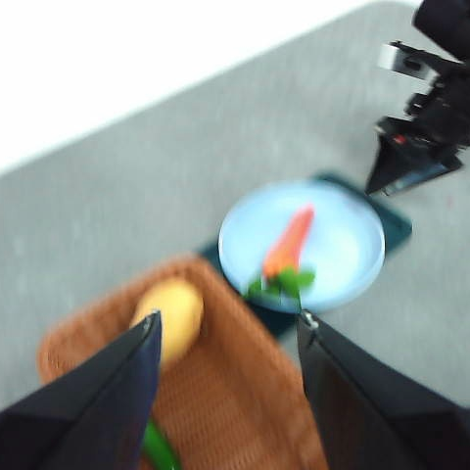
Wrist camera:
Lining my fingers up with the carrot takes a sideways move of 7 cm right.
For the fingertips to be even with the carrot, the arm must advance 38 cm.
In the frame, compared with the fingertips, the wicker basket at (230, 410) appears lower.
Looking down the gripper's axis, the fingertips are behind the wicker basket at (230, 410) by 23 cm.
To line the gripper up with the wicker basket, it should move 0 cm right and 24 cm down.
